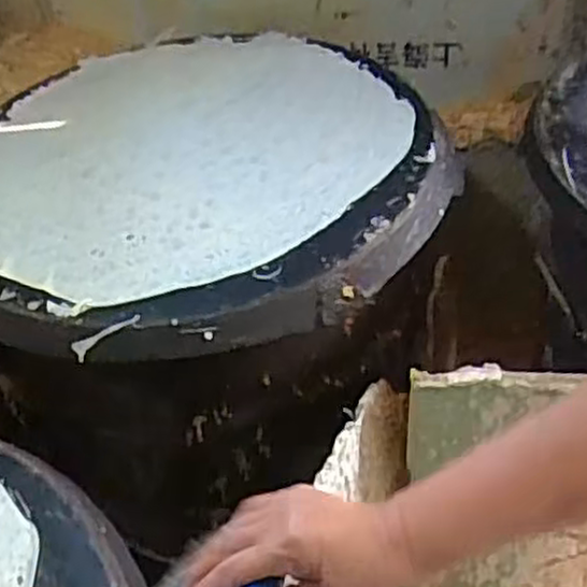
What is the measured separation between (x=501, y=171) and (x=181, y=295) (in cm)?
76.1

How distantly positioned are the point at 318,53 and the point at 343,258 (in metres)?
0.407

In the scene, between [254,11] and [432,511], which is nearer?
[432,511]

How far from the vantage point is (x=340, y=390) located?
952 millimetres

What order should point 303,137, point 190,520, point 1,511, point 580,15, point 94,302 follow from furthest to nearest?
point 580,15
point 190,520
point 303,137
point 94,302
point 1,511

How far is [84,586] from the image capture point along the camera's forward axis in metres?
0.570

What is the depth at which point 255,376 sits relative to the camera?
90.1 cm

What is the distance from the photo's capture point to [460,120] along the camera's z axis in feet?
4.508

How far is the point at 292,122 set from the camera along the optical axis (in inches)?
38.79

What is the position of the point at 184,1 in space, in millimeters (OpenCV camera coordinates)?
(-181, -484, 1358)

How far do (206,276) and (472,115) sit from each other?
0.749 metres

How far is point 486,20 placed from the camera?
1.331 m

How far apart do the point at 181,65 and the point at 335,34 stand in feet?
1.143

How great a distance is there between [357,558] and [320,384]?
0.485 metres

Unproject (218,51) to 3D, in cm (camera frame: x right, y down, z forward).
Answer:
(-10.4, -33.8, 114.1)

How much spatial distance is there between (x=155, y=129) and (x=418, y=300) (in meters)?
0.463

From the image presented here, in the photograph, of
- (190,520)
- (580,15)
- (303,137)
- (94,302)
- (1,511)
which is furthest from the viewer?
(580,15)

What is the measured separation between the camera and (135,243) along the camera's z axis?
2.762ft

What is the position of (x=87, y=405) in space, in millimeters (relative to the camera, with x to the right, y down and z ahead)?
(-238, 130, 930)

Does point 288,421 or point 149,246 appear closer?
point 149,246

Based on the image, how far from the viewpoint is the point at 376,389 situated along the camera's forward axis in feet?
2.832

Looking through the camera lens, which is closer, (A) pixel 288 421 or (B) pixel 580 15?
(A) pixel 288 421

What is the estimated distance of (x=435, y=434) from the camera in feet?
2.777
